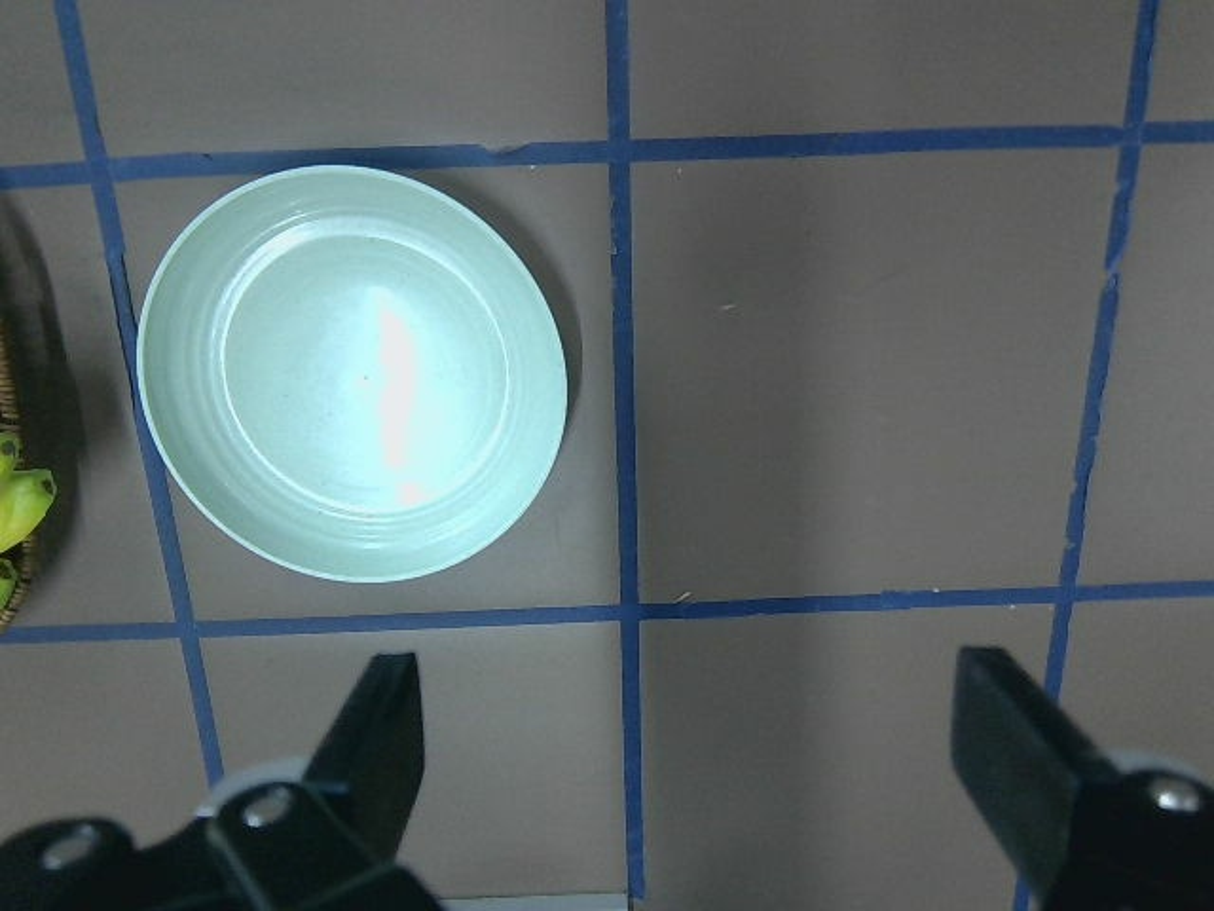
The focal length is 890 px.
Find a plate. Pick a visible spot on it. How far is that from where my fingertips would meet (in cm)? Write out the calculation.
Where the fingertips would meet: pixel (685, 668), depth: about 15.9 cm
Plate: pixel (351, 361), depth: about 43.3 cm
Forward = object depth - fingertip depth = 43.3 - 15.9 = 27.4 cm
Right of the fingertips: about -14.3 cm
Down from the fingertips: about -8.3 cm
Total distance = sqrt(forward^2 + right^2 + down^2) = sqrt(27.4^2 + (-14.3)^2 + (-8.3)^2) = 32.0 cm
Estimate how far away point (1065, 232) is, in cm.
42.7
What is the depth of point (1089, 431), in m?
0.46
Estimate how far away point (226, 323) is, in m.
0.42
